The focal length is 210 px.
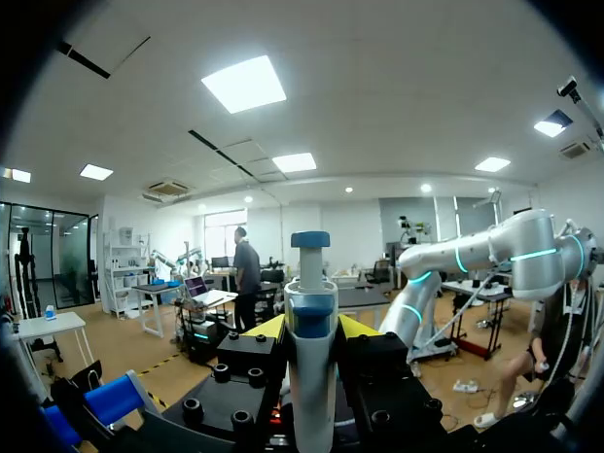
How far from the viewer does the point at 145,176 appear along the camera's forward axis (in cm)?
278.0

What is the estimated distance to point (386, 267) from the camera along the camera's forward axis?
4449 millimetres

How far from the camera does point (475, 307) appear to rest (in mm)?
2590

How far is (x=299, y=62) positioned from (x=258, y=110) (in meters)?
0.734

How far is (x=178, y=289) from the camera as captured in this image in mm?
2552

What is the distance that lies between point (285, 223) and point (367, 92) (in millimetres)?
4124

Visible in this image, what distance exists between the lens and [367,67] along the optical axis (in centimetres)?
127.2

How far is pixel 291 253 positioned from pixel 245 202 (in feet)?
5.688

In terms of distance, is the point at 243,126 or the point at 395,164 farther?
the point at 395,164

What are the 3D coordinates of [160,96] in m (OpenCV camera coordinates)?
(-1.300, -1.215, 1.278)

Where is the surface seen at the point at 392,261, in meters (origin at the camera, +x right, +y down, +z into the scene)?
(2.222, 0.832, 4.695)

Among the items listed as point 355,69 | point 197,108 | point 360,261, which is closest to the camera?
point 355,69

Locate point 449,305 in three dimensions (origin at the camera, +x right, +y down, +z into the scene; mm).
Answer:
(2897, 1517, 3074)

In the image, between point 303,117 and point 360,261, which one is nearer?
point 303,117

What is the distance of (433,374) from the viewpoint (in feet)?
4.105

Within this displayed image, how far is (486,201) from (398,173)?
11.385 feet

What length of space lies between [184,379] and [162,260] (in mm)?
1568

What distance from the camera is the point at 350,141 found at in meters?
2.586

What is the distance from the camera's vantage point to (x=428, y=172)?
347.7 cm

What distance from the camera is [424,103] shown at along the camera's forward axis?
160.1cm

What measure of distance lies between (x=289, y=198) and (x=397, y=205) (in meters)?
2.834

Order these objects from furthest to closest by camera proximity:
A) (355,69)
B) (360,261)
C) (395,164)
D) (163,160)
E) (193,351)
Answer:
1. (360,261)
2. (395,164)
3. (163,160)
4. (193,351)
5. (355,69)

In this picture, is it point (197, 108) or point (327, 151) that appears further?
point (327, 151)
